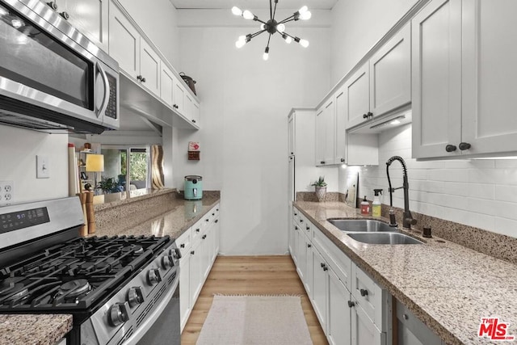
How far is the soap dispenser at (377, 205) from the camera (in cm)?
240.6
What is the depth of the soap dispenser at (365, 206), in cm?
255.7
